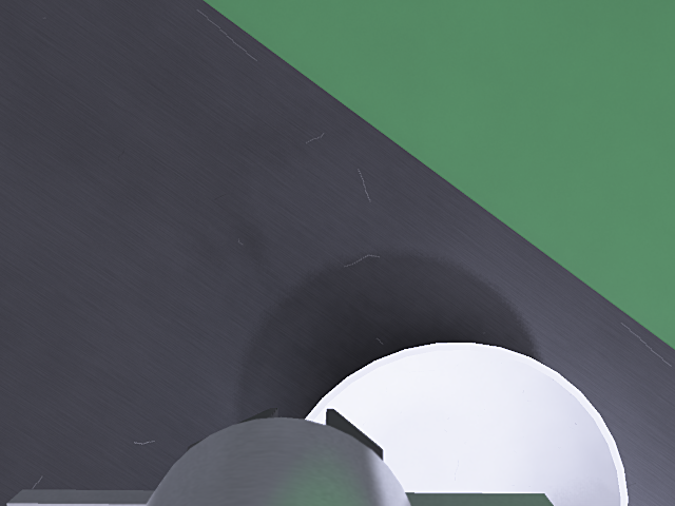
The spot at (653, 287) has a depth from the camera of 22 cm.
Measured point to point, the bowl at (481, 425) and the spot at (302, 401) are 9 cm apart.
Relative to the camera, the spot at (624, 124) sits at a depth of 21 cm.
Along the camera's viewing axis, the bowl at (481, 425) is 22 cm out.
The photo places the spot at (320, 228) at a depth of 21 cm.
The camera is separated from the spot at (305, 259) by 21 cm.
From the lens, the spot at (302, 401) is about 22 cm away.
The distance from the camera to the spot at (405, 154) is 21 cm.
